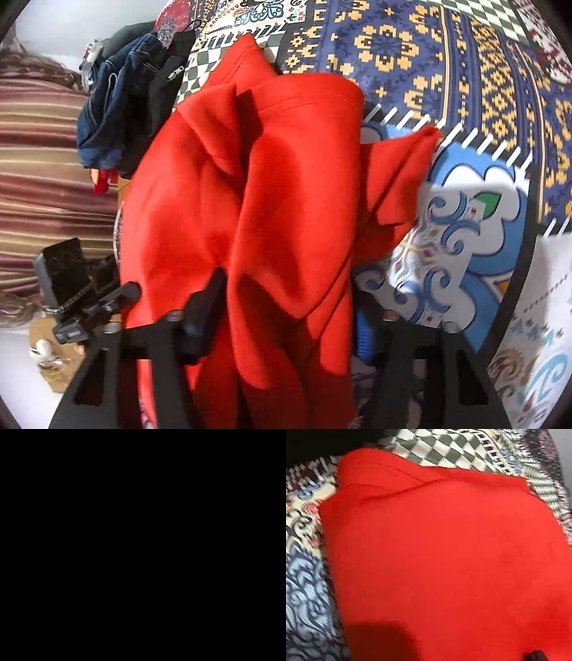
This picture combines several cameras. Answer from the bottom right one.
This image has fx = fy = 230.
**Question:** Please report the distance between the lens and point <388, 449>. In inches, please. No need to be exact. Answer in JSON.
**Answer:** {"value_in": 7}

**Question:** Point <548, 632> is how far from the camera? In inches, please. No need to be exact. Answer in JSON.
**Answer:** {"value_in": 5}

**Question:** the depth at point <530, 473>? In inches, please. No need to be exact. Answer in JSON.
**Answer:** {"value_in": 17}

